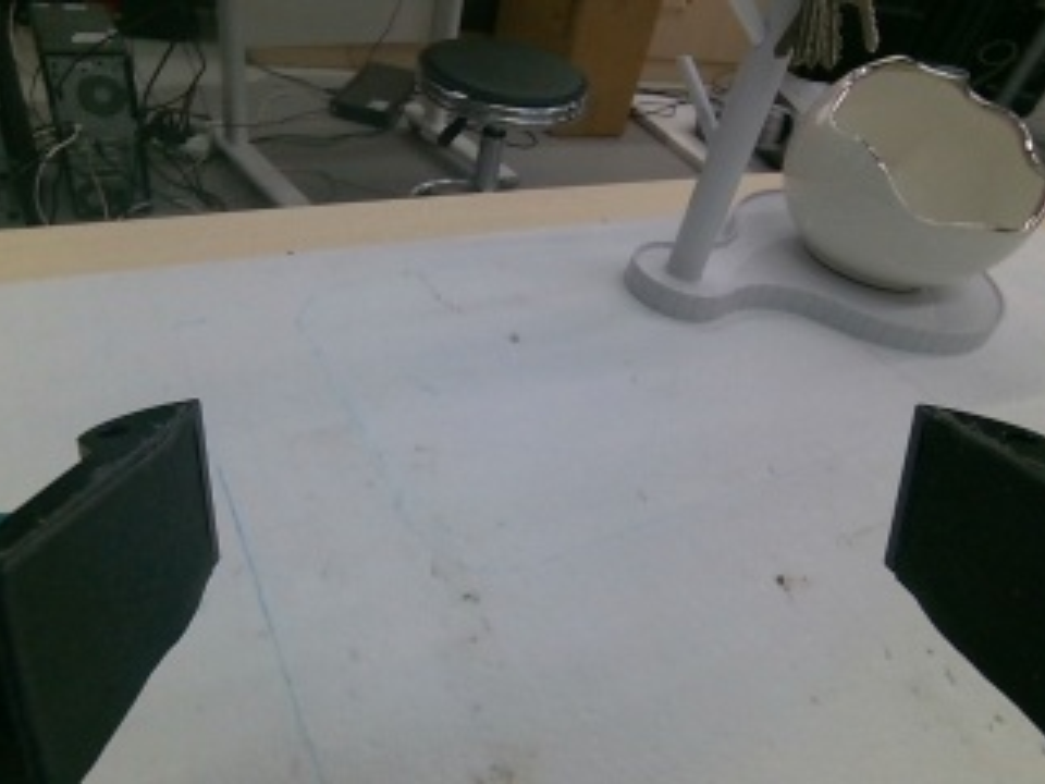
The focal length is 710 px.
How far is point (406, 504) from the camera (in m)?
0.250
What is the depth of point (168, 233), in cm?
38.3
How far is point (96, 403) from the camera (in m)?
0.261
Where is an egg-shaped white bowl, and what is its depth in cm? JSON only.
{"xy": [919, 184], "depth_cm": 43.5}
